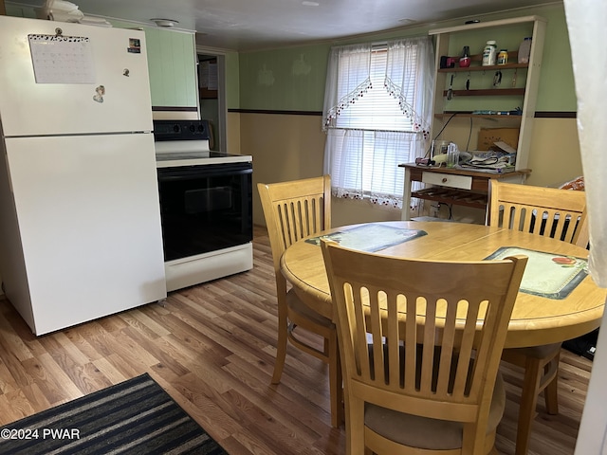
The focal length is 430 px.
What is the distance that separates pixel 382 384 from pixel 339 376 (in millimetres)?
668

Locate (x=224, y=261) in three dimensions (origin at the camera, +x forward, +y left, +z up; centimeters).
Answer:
(335, 62, -27)

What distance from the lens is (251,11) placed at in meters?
3.00

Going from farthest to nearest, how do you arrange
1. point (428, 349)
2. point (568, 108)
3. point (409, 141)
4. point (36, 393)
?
point (409, 141) → point (568, 108) → point (36, 393) → point (428, 349)

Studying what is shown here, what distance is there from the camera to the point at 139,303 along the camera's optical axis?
284 cm

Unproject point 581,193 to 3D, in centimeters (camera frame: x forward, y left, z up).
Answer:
(195, -127, 15)

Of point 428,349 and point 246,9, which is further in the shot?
point 246,9

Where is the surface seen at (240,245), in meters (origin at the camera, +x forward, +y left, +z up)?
(3.43, 0.51, -0.14)

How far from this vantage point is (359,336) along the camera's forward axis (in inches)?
43.9

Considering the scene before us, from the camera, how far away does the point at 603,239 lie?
541 mm

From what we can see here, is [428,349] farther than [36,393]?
No

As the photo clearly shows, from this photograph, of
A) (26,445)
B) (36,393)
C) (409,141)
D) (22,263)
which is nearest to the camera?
(26,445)

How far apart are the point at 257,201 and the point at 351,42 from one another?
227 centimetres

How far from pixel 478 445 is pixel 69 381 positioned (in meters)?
1.90

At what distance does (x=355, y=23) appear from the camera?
335 cm

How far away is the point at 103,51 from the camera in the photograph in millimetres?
2377

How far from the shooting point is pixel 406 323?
102 cm

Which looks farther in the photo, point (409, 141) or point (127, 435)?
point (409, 141)

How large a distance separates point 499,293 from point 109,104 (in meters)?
2.32

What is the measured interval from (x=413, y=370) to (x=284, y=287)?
98cm

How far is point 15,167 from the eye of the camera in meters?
2.18

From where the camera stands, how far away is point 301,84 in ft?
15.1

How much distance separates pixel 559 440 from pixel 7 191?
2939 millimetres
